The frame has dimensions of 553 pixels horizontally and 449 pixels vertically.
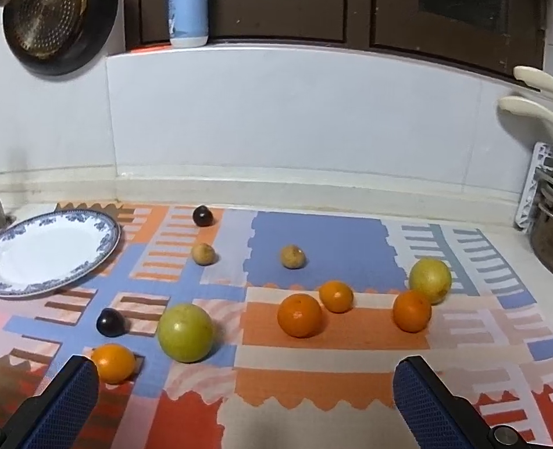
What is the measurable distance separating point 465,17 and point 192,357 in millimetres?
643

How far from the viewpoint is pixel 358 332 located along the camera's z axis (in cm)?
32.2

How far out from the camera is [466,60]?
1.667 ft

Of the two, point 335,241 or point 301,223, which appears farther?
point 301,223

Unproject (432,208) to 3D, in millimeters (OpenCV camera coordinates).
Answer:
(256, -30, 550)

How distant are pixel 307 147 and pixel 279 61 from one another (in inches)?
5.38

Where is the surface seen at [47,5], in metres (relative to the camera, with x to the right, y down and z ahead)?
(-0.325, -0.336, 0.377)

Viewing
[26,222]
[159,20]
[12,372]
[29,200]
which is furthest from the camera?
[29,200]

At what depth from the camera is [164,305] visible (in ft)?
1.115

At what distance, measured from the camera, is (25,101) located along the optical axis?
0.489 m

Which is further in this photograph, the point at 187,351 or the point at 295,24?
the point at 295,24

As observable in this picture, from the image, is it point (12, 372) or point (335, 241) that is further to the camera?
point (335, 241)

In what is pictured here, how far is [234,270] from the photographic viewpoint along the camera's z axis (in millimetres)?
402

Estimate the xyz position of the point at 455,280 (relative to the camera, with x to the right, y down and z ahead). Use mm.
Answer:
(223, 65, 403)

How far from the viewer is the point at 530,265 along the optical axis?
1.451 feet

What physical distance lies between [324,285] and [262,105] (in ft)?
0.943

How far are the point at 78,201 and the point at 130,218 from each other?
0.142 m

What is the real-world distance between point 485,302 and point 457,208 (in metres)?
0.223

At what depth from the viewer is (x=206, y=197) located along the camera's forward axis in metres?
0.554

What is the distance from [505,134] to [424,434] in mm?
582

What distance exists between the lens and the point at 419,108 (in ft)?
1.625

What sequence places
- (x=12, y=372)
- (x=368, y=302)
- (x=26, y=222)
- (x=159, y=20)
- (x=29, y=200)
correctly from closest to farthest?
(x=12, y=372) < (x=368, y=302) < (x=26, y=222) < (x=159, y=20) < (x=29, y=200)

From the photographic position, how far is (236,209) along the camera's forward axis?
0.539 metres
